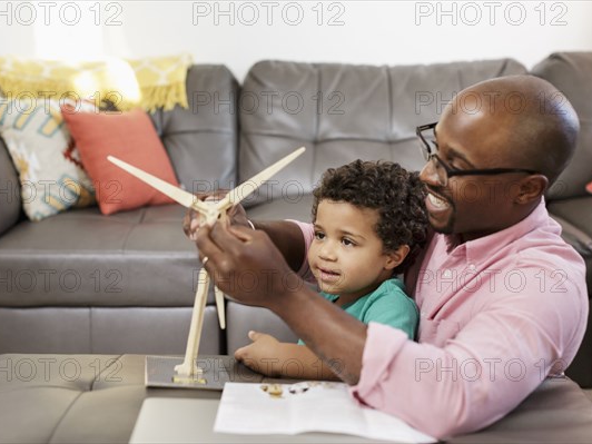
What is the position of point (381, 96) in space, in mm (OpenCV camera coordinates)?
(316, -467, 3057)

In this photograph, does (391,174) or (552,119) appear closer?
(552,119)

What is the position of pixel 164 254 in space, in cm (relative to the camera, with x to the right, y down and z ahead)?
(-38, 9, 237)

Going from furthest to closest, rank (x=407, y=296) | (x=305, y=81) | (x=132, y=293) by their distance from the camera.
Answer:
(x=305, y=81) → (x=132, y=293) → (x=407, y=296)

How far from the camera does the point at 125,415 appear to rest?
1.14 meters

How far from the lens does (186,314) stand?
7.91ft

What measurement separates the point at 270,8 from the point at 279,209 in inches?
39.8

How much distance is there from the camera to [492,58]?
3.33m

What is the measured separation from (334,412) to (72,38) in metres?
2.64

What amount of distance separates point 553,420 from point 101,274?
62.5 inches

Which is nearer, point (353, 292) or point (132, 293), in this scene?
point (353, 292)

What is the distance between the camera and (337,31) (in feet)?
10.9

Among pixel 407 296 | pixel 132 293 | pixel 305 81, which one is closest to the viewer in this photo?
pixel 407 296

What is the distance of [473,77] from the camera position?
3072 mm

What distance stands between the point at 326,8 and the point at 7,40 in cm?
128

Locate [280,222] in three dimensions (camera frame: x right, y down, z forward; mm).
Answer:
(-29, 0, 1589)

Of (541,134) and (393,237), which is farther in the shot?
(393,237)

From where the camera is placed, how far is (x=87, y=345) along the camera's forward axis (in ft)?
7.93

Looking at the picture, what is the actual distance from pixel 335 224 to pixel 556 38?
2273 millimetres

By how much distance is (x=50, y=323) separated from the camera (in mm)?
2405

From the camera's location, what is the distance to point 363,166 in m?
1.49

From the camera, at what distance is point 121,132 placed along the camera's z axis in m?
2.81

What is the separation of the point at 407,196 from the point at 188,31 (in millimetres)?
2072
